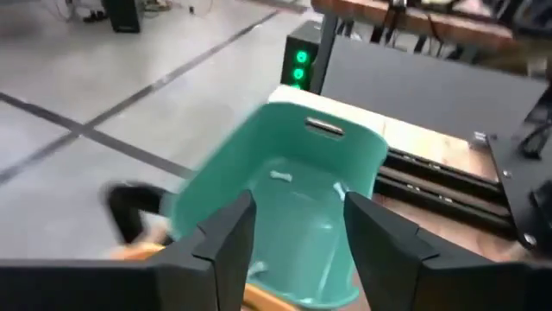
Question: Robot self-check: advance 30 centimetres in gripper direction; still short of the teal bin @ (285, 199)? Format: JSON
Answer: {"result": false}

